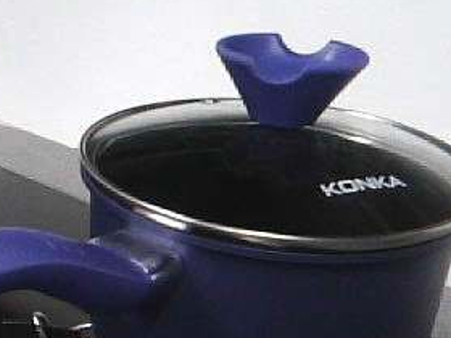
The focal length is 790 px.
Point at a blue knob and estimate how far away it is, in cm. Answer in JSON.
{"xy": [287, 89], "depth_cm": 31.7}
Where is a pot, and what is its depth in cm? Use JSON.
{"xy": [258, 274], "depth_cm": 27.7}
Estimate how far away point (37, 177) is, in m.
0.696
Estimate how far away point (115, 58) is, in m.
0.722
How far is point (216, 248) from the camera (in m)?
0.276
